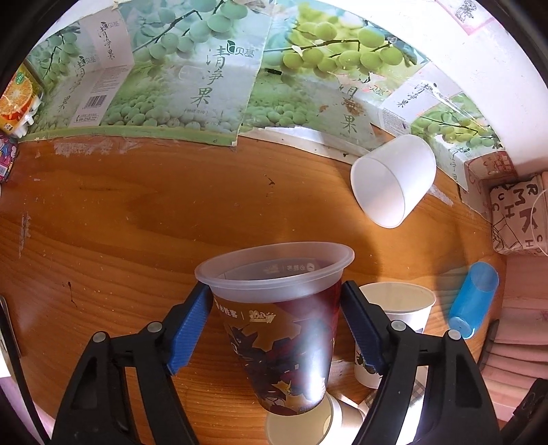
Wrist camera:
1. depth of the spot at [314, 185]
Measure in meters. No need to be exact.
Approx. 0.18 m.
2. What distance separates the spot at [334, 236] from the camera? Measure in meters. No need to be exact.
Approx. 0.18 m.
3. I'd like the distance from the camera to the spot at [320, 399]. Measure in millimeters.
Approx. 110 mm.
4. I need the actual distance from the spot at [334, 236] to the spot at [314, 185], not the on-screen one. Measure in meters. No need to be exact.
Approx. 0.05 m.
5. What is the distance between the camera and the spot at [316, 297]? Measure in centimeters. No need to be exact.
Approx. 9 cm.
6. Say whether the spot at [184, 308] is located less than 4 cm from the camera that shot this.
No.
